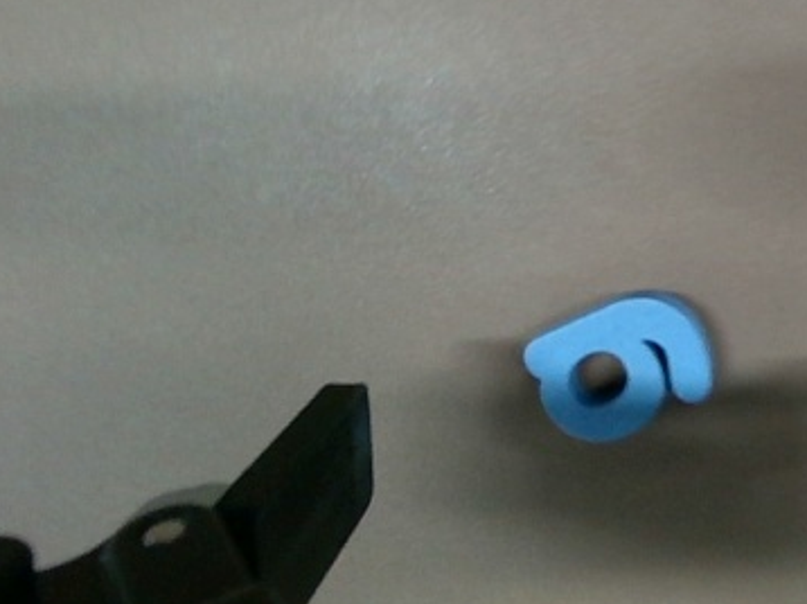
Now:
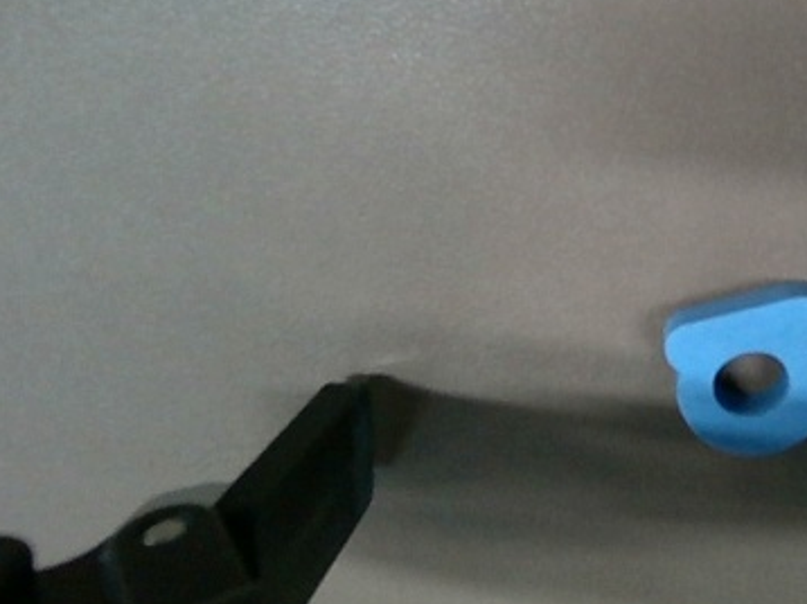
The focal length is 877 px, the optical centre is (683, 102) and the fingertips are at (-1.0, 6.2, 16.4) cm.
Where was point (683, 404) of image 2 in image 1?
[545, 402]
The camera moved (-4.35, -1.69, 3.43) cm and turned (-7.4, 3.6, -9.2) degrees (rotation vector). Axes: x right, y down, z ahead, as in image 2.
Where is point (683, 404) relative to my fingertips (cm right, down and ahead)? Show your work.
Same point in image 1: (545, 402)
Lens distortion: small
Corrected for the turn = (545, 402) rotated by (7.4, -3.6, 9.2) degrees = (457, 254)
Parallax in x = 457 - 683 = -226 px
Pixels from centre = 457 - 683 = -226 px
Depth = (focal length × move right - pixels from centre × move ahead) / parallax = (877 × (-4.35) - (-226) × 3.43) / (-226) = (-3814.95 - (-775.18)) / (-226) = -3039.77 / (-226) = 13.5 cm
Right of the camera = (x - centre x) × depth / focal length = (683 - 683) × 13.5 / 877 = 0.0 cm
Down from the camera = (y - centre y) × depth / focal length = (404 - 102) × 13.5 / 877 = 4.6 cm
From the fingertips = (right, down, depth) - fingertips = (0.0, 4.6, 13.5) - (-1.0, 6.2, 16.4) = (1.0, -1.6, -2.9) cm
Is that point where the fingertips would close? maybe
